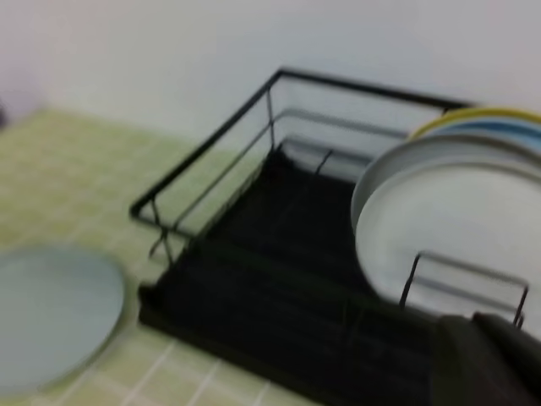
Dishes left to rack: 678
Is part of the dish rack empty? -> Yes, the left part is.
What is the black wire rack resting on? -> The rack is resting on a light yellow-green surface with a pattern of pale lines.
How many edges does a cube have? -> Twelve edges
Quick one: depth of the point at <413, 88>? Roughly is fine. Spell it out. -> five hundred eleven millimetres
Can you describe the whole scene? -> A black dish rack stands on a pale yellow-green surface in front of a plain, light wall. Several round dishes stand upright at the right side of the rack, and another pale round dish lies flat to the left. The picture is a little blurry, and a dark shape pokes in at the lower right corner.
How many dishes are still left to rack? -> There are 678 dishes left to rack.
